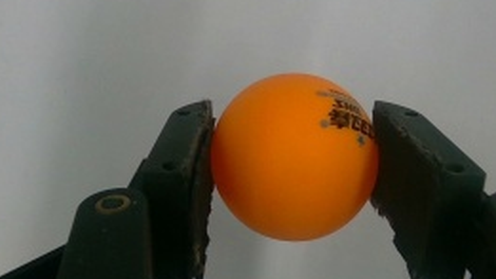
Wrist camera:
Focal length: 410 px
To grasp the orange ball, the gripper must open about 0.033 m.
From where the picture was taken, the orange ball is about 0.075 m away.
